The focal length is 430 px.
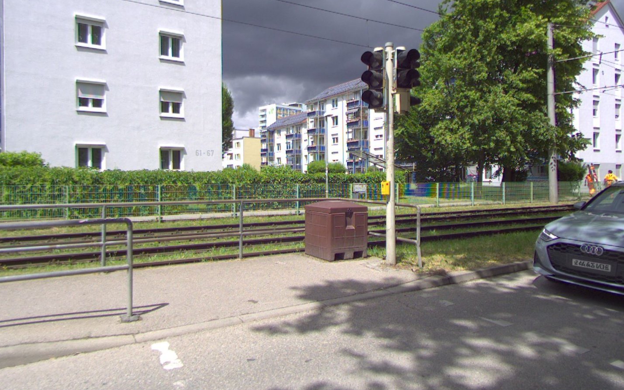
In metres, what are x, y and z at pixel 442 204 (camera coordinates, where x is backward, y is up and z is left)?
(-19.56, -0.39, -5.80)

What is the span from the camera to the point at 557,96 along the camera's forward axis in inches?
1005

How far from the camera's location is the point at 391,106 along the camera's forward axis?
21.0 ft

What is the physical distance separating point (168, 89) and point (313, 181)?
8.95 metres

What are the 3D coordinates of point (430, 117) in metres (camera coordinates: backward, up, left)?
(-26.91, 4.67, -7.31)

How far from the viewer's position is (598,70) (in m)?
40.3

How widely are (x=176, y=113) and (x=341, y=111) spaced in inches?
1867

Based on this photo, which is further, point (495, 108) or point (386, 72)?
point (495, 108)

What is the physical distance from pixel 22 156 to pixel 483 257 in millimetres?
14746

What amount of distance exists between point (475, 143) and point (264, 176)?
42.6 feet

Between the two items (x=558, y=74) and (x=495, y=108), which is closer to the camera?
(x=495, y=108)

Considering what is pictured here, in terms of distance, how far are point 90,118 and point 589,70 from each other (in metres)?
41.8

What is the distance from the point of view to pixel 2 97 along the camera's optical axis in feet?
54.9

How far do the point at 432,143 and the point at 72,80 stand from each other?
18870mm

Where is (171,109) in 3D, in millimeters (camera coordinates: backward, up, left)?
(-21127, 4141, 7116)

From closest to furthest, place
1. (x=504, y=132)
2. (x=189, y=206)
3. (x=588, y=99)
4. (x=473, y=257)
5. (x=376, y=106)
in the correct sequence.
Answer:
1. (x=376, y=106)
2. (x=473, y=257)
3. (x=189, y=206)
4. (x=504, y=132)
5. (x=588, y=99)

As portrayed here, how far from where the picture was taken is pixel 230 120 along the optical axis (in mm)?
40959

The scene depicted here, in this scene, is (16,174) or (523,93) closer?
(16,174)

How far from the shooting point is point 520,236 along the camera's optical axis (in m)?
8.96

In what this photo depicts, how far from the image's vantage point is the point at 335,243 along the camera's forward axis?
6671 millimetres

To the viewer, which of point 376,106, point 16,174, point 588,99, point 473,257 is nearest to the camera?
point 376,106

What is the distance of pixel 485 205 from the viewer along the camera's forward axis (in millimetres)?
19595

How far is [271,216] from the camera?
1417cm
